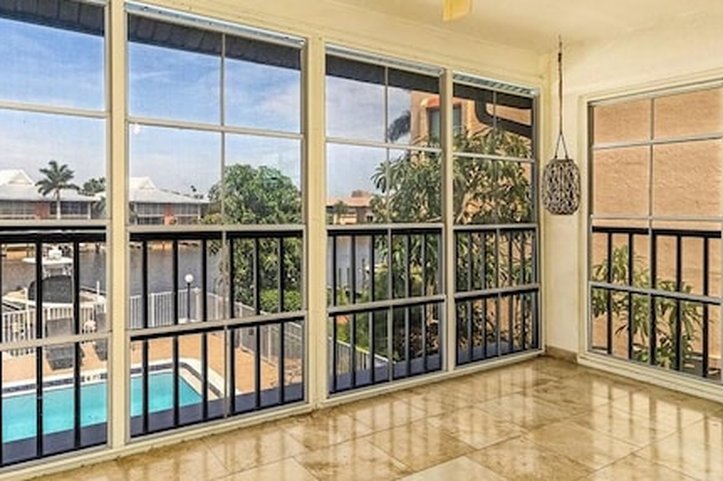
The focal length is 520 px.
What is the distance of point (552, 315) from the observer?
5.12 metres

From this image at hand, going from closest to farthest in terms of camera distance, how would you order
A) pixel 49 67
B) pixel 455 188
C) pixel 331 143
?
1. pixel 49 67
2. pixel 331 143
3. pixel 455 188

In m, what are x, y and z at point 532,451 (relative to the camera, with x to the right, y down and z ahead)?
(0.97, 1.21, 3.11)

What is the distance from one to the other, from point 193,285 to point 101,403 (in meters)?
0.84

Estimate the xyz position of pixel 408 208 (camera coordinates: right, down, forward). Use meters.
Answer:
(0.36, -0.26, 4.19)

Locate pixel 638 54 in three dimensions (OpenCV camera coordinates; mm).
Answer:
(2228, -1515, 4366)

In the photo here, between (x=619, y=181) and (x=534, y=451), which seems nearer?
(x=534, y=451)

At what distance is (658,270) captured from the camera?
4497 millimetres

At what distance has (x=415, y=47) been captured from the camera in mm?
4066

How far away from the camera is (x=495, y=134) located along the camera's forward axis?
4.76m

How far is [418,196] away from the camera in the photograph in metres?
4.25

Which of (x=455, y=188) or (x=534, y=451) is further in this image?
(x=455, y=188)

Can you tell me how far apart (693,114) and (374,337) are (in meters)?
2.99

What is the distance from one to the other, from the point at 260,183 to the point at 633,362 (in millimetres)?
3457

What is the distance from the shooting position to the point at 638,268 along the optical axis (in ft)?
15.1

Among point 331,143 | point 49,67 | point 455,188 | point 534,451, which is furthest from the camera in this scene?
point 455,188

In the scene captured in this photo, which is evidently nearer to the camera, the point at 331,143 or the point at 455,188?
the point at 331,143

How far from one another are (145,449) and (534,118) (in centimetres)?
425

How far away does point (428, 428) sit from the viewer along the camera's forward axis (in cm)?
342

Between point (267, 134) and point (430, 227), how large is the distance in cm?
162

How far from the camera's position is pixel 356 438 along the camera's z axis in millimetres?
3235

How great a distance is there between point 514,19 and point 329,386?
312cm

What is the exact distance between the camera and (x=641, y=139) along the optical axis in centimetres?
449
